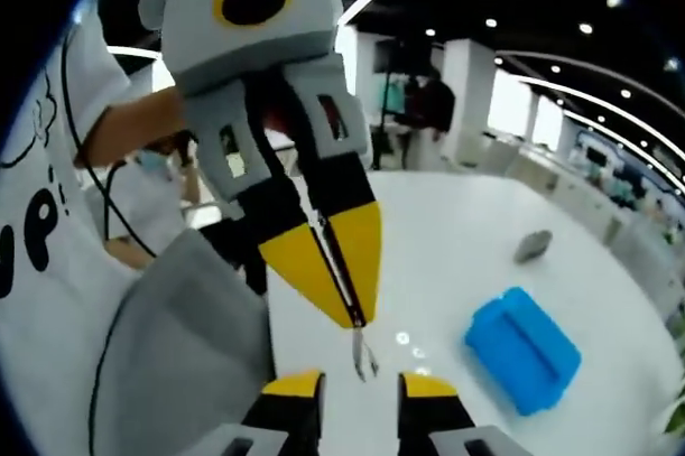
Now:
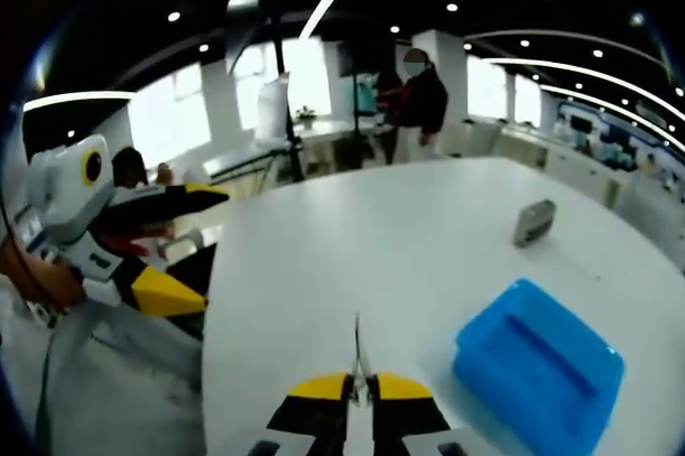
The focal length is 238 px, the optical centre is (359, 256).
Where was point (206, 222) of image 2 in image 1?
hidden
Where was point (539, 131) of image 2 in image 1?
[554, 155]
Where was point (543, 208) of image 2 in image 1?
[542, 237]
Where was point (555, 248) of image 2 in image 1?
[547, 268]
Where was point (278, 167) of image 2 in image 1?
hidden
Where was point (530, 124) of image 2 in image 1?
[547, 147]
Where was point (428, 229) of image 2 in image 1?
[449, 237]
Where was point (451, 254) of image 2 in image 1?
[466, 260]
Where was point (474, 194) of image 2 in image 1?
[487, 212]
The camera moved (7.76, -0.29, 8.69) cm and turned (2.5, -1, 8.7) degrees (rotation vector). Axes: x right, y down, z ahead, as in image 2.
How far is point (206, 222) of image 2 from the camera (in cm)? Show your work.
Match in image 1: hidden, so can't triangulate
Estimated depth: about 236.4 cm
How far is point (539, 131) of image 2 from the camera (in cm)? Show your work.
Match in image 1: (554, 155)
Lens distortion: too large to triangulate
Estimated depth: about 357.3 cm
